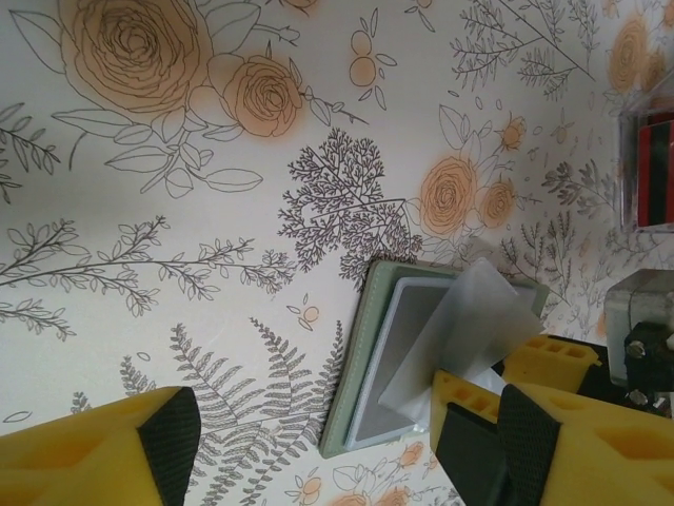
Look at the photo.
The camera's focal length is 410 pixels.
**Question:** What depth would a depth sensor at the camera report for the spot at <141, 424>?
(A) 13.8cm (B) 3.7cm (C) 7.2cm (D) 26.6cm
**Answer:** (C) 7.2cm

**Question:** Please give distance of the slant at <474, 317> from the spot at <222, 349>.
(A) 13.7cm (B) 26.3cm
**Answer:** (A) 13.7cm

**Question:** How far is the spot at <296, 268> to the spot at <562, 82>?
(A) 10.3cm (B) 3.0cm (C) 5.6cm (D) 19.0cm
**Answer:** (D) 19.0cm

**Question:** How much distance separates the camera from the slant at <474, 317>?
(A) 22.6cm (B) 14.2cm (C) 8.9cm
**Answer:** (A) 22.6cm

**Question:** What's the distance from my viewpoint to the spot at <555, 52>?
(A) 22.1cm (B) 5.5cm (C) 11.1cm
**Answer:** (A) 22.1cm

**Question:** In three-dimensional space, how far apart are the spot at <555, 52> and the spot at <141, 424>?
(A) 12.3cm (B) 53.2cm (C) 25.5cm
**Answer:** (C) 25.5cm

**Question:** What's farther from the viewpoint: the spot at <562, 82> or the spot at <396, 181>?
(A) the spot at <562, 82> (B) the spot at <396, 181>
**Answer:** (A) the spot at <562, 82>

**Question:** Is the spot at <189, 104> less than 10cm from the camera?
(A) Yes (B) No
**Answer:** (B) No

